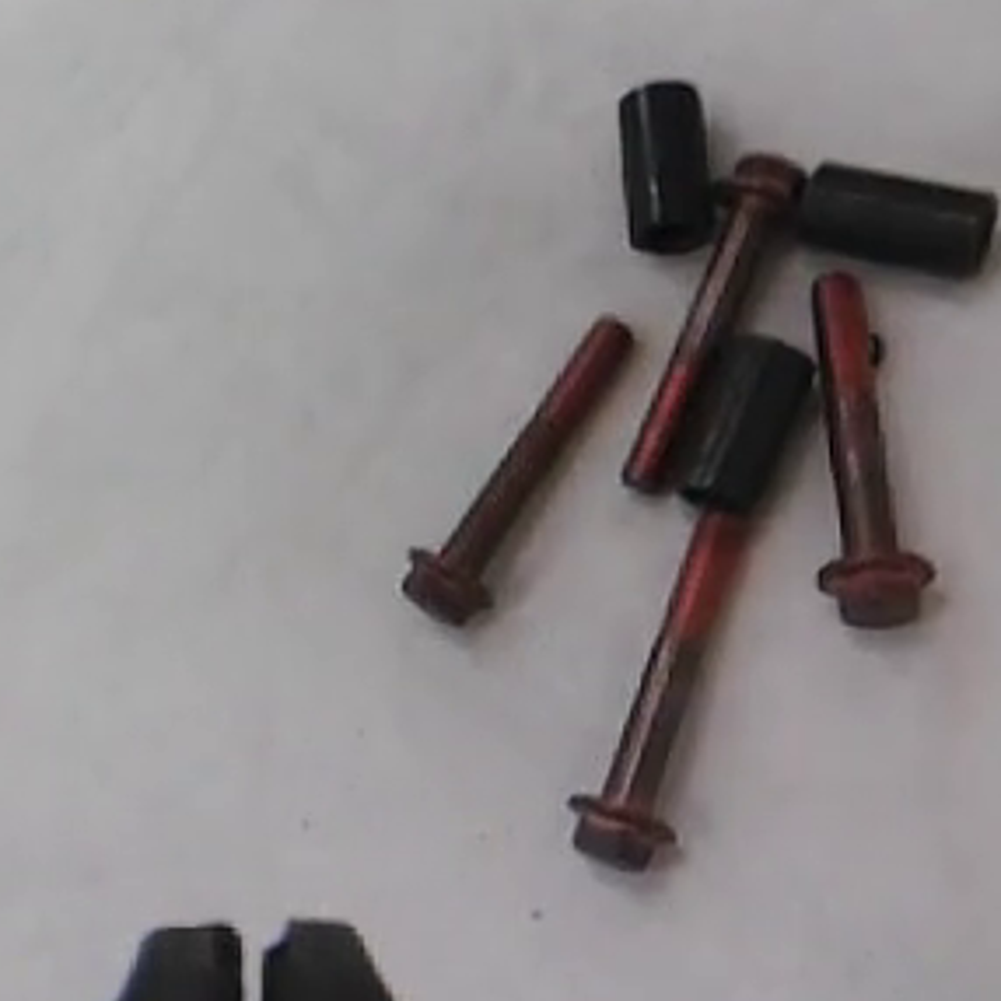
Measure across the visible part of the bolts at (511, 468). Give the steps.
True span ≈ 7.1 cm
Endpoints: (430, 616), (592, 322)
Span in pixels = sqrt((592 - 430)^2 + (616 - 322)^2) = 336 px
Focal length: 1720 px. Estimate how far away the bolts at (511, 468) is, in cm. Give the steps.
Depth = focal length * true span / span in pixels = 1720 * 7.1 / 336 = 36.3 cm
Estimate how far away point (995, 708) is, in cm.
31.2
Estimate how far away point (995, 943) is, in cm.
30.0
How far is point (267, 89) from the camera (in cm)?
42.3
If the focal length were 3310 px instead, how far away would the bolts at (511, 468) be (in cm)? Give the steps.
Depth = focal length * true span / span in pixels = 3310 * 7.1 / 336 = 69.9 cm
